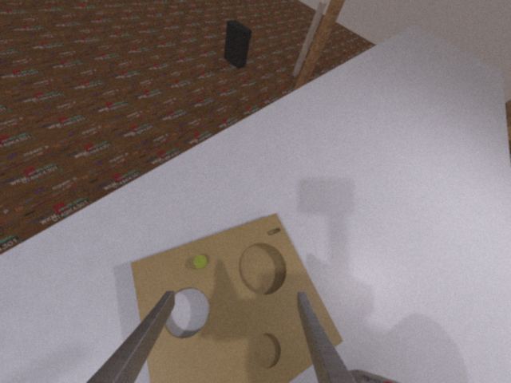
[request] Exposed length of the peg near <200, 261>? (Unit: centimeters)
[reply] 0.6
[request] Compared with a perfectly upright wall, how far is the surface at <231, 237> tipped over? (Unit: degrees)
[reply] 90
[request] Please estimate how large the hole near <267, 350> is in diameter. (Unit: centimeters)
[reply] 2.5
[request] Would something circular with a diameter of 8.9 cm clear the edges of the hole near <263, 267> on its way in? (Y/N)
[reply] N
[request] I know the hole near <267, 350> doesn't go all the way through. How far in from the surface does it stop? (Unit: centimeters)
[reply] 0.4
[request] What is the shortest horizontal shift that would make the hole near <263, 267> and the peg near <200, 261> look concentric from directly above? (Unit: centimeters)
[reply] 6.6
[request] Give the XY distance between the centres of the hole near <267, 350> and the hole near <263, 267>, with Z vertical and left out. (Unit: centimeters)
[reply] 7.1
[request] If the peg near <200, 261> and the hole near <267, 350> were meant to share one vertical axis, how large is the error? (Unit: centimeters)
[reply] 9.9
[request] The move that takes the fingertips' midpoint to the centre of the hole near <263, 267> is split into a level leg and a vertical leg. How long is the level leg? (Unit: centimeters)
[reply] 5.3
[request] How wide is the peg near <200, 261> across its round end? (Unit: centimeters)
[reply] 1.3
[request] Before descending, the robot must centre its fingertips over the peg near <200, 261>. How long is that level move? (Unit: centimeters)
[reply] 4.5
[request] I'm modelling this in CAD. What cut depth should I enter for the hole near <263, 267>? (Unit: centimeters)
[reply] 1.0
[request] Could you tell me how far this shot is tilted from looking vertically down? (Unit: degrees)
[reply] 35
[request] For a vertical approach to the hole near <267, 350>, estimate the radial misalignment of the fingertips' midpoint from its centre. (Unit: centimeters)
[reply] 5.5
